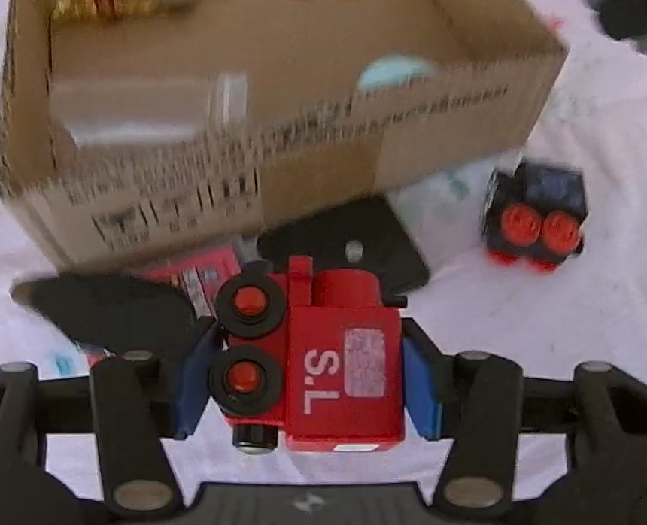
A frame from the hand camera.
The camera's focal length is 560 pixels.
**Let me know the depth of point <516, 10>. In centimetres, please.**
Around 25.1 centimetres.

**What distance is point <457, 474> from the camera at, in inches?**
2.7 inches.

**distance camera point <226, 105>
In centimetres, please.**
Around 22.0 centimetres.

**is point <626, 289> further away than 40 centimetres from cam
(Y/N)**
N

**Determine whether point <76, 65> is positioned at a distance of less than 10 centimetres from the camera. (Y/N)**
N

